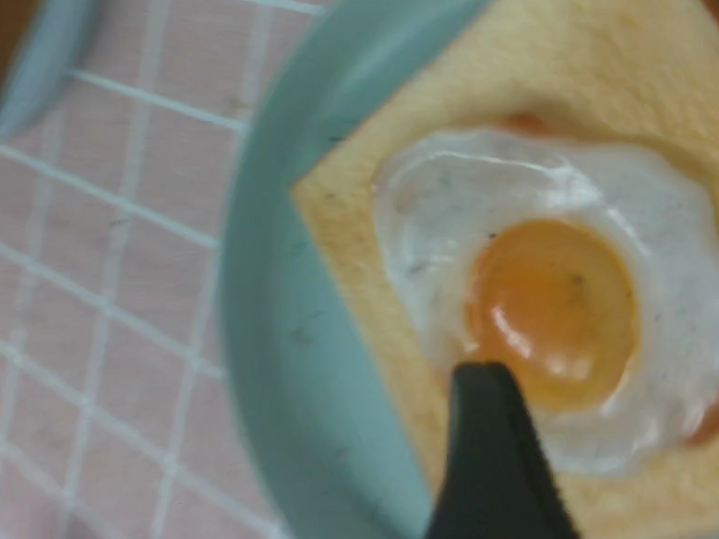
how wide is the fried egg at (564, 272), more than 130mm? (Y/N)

N

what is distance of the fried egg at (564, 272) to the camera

16.7cm

